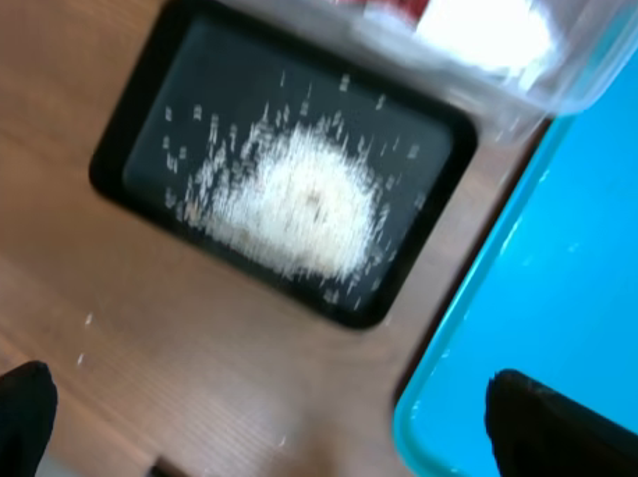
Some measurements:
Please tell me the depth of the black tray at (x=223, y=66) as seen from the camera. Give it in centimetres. roughly 39.0cm
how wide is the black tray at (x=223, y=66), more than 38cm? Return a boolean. false
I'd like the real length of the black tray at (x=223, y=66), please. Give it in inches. roughly 11.0in
